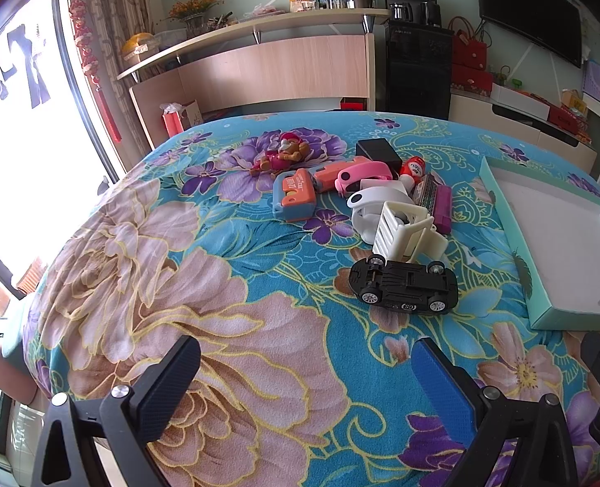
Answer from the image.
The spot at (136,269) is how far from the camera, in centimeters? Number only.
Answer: 22.4
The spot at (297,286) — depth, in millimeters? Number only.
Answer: 183
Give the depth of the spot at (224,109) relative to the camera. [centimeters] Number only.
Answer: 151.4
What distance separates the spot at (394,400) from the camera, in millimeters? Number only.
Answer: 119
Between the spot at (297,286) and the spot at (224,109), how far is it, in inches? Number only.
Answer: 67.7
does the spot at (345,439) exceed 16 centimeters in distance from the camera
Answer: no
